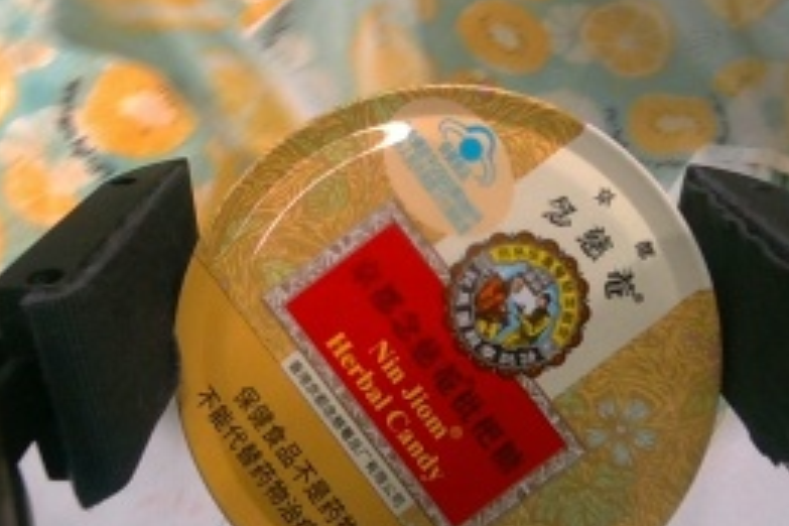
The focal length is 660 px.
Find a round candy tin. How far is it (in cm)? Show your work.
Location: (448, 318)
Endpoints: (182, 355), (717, 355)
Size in the image = 717 - 182 = 535 px
Physical size ≈ 6.2 cm
Depth = focal length × physical size / size in the image = 660 × 6.2 / 535 = 7.6 cm
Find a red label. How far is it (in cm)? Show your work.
Location: (464, 424)
Endpoints: (340, 265), (509, 485)
Size in the image = √((509 - 340)² + (485 - 265)²) = 277 px
Physical size ≈ 3.2 cm
Depth = focal length × physical size / size in the image = 660 × 3.2 / 277 = 7.6 cm
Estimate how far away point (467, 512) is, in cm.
7.6
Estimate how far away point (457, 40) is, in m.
0.322
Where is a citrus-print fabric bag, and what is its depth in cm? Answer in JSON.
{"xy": [10, 46], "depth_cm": 27.2}
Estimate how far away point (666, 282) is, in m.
0.075
